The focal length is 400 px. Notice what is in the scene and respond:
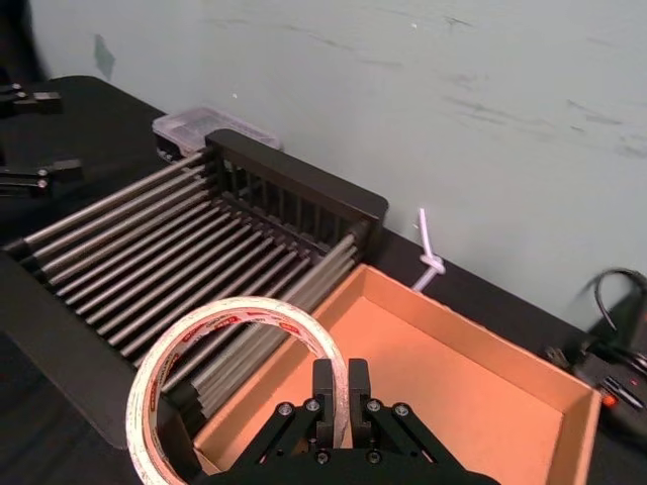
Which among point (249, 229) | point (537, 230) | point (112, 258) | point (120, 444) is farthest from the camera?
point (249, 229)

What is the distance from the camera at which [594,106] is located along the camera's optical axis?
0.927 ft

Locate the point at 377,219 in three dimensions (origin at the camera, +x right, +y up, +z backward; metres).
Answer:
(0.043, 0.024, -0.332)

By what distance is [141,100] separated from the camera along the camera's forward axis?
0.680 meters

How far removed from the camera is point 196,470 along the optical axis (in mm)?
254

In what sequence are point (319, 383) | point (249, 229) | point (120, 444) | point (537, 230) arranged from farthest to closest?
point (249, 229) > point (537, 230) > point (120, 444) > point (319, 383)

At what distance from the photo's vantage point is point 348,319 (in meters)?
0.358

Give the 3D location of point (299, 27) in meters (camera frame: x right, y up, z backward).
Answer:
(-0.027, 0.227, -0.406)

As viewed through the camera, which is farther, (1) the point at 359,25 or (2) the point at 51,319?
(1) the point at 359,25

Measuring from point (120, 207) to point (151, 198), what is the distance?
0.031 meters

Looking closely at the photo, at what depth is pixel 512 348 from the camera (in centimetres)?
30.4

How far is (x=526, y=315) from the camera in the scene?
37.5cm

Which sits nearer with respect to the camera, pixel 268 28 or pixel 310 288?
pixel 310 288

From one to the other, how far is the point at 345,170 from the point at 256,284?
18.1cm

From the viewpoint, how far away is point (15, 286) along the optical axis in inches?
10.17

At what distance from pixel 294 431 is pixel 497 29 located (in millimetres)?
310

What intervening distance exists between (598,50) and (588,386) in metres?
0.233

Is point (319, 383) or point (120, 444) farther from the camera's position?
point (120, 444)

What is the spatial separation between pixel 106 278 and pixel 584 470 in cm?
39.3

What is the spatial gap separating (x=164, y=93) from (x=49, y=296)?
18.88 inches

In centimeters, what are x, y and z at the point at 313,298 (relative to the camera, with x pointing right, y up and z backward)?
(-0.9, -3.9, -31.2)

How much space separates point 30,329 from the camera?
0.235m

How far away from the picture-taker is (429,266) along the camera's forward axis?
41.4 cm
